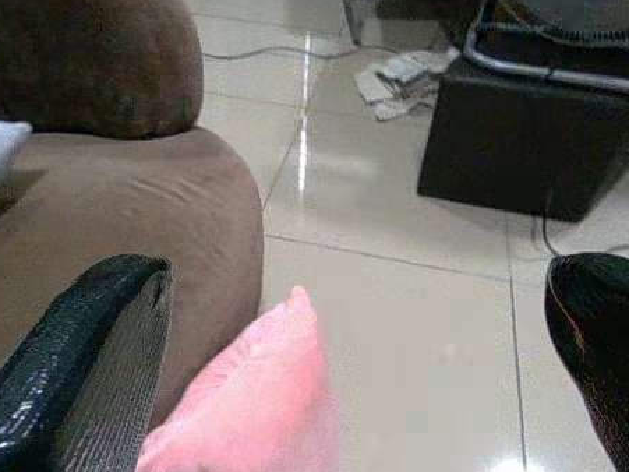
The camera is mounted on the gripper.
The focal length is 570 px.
Q: How far back from the lens is pixel (299,320)? Answer in millimetres. Tell me briefly.
A: Estimated at 631mm.
Q: How far back from the lens is pixel (604,116)? Answer in millimetres. Tell me briefly.
A: Estimated at 1066mm.
Q: How far back from the lens is pixel (615,460)? Answer in millimetres. Tell me briefly.
A: Estimated at 85mm.
Q: How far back from the lens is pixel (462,87)? Answer in millimetres. Tell me briefly.
A: Estimated at 1115mm.
Q: How far back from the lens is pixel (516,231)? Answer in millimetres. Tell me briefly.
A: Estimated at 1232mm.
